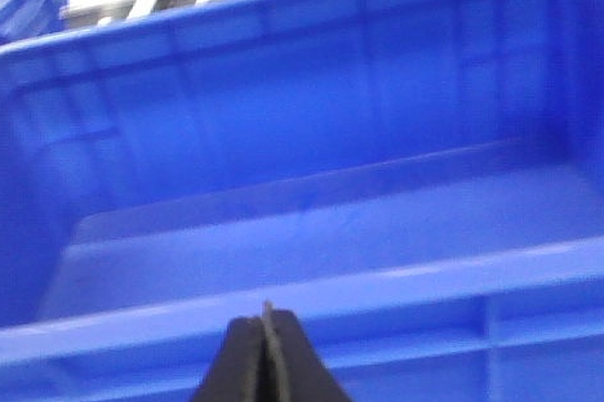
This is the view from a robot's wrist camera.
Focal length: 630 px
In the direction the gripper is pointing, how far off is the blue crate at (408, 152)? ~14.9 in
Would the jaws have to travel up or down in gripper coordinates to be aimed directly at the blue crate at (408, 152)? down
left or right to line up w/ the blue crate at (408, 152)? right
